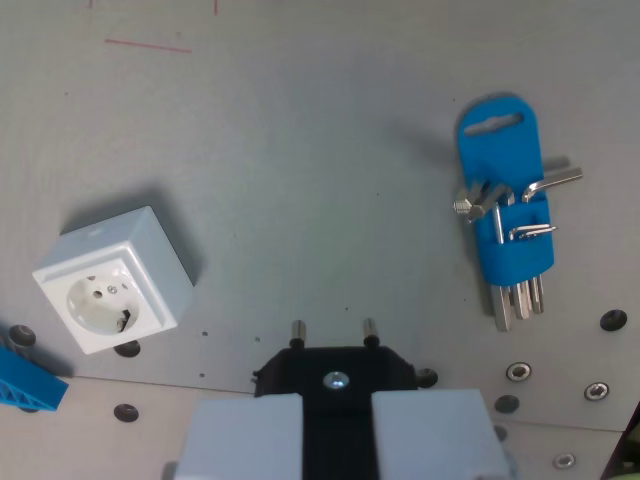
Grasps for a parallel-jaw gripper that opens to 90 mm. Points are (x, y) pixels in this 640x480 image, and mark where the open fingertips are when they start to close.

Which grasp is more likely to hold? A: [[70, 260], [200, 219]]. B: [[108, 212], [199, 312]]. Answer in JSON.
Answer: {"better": "B", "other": "finger_hits_object"}

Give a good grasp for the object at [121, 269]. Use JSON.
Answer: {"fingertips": [[83, 222], [186, 319]]}

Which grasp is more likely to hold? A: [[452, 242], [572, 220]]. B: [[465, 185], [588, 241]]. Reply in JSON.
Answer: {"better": "A", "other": "finger_hits_object"}

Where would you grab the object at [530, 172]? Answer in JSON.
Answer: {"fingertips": [[440, 170], [573, 225]]}

